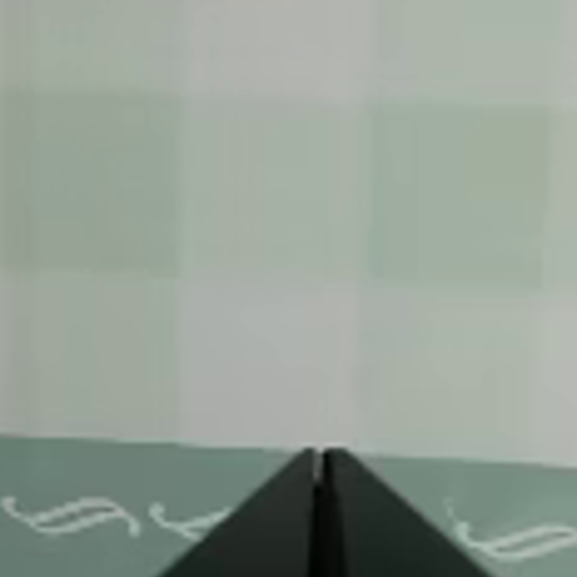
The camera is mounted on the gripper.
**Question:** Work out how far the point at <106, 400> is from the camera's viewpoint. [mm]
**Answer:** From the viewpoint of this photo, the point at <106, 400> is 281mm away.

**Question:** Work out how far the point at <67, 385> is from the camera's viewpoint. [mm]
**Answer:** From the viewpoint of this photo, the point at <67, 385> is 281mm away.

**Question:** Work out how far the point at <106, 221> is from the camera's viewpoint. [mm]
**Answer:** From the viewpoint of this photo, the point at <106, 221> is 272mm away.

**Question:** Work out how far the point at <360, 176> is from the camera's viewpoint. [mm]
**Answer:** From the viewpoint of this photo, the point at <360, 176> is 266mm away.

